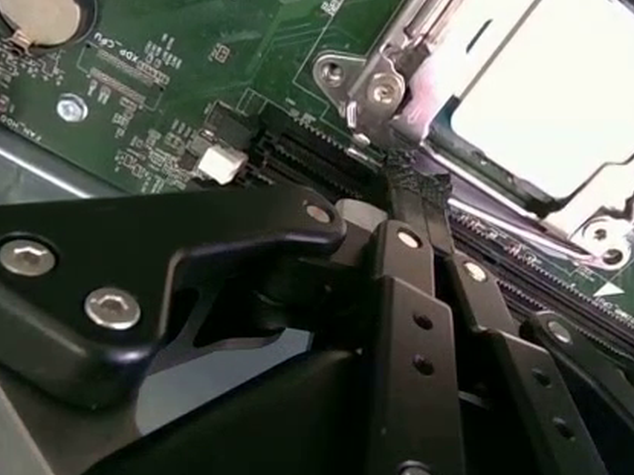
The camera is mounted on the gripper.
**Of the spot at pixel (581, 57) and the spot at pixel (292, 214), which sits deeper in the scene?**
the spot at pixel (581, 57)

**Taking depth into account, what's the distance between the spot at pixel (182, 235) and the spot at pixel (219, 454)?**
3.6 centimeters

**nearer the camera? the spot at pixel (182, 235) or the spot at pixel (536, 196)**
the spot at pixel (182, 235)

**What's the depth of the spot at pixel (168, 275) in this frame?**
8.3 centimeters

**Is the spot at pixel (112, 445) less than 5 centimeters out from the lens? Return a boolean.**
false

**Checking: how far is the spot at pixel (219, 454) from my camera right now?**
6.6 centimeters

